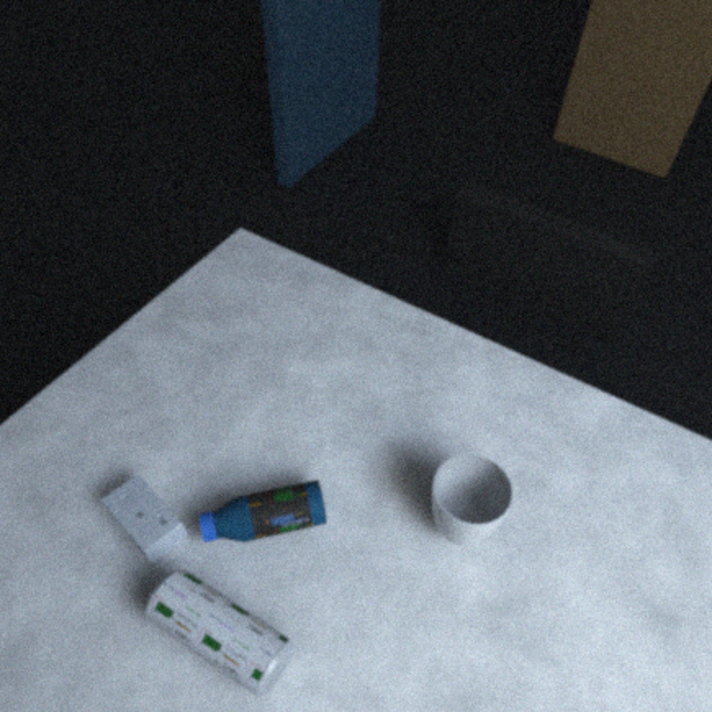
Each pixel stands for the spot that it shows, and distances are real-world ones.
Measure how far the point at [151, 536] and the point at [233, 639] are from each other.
About 0.147 m

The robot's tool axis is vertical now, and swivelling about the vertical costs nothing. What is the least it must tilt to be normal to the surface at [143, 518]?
About 4 degrees

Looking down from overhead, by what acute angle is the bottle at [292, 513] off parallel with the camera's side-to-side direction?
About 14 degrees

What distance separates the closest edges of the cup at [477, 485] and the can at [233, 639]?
About 0.181 m

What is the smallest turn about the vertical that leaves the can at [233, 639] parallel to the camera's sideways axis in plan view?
About 33 degrees

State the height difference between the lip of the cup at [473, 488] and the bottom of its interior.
About 0.068 m

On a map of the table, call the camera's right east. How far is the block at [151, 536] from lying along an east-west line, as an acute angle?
About 46 degrees

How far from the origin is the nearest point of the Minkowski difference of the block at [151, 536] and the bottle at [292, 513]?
About 0.018 m

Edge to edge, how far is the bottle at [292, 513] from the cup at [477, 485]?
About 0.110 m

